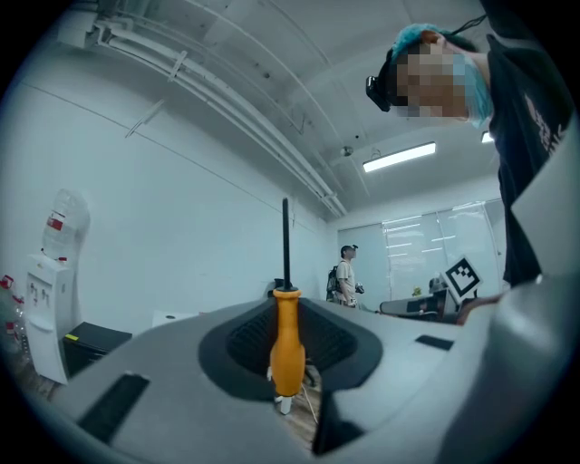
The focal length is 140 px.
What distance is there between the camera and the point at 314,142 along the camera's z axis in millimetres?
2447

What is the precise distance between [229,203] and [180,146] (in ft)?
2.778

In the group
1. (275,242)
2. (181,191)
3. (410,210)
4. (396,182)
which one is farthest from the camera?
(396,182)

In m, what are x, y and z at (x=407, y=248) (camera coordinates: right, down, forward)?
(2.282, 0.327, 2.118)

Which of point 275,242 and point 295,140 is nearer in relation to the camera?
point 275,242

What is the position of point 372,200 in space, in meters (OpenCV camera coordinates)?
(1.966, -0.721, 2.833)

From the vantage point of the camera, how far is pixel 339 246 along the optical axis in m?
3.052

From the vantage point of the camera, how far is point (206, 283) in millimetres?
1138

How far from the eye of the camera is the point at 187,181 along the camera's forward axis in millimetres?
1132

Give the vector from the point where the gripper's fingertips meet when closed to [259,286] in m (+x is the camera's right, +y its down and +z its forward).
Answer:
(-0.360, 0.629, 1.491)

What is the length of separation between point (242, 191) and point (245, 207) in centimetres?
21.8

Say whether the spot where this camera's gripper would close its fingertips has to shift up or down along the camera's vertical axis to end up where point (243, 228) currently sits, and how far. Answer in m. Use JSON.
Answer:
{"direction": "up", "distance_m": 0.088}

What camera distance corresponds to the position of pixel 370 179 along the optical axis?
299.3 cm

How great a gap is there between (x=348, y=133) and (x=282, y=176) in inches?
63.28

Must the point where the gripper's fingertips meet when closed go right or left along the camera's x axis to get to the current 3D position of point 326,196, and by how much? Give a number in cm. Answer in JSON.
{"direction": "right", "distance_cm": 72.9}

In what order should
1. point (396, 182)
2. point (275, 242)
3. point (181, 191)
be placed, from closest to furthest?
point (181, 191) < point (275, 242) < point (396, 182)

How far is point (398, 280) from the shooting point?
205.6 cm

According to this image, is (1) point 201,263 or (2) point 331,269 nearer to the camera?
(1) point 201,263

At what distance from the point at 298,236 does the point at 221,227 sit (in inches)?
54.41

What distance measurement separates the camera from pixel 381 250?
7.981ft

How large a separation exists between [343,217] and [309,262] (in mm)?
1505

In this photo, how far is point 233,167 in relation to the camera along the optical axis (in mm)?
1591

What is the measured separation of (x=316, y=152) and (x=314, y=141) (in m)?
0.522

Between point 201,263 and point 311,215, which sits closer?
point 201,263

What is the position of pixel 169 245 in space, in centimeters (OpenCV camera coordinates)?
(-101.9, 11.5, 94.9)

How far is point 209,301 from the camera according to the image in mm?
1121

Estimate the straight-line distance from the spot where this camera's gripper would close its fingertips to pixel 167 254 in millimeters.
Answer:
1321
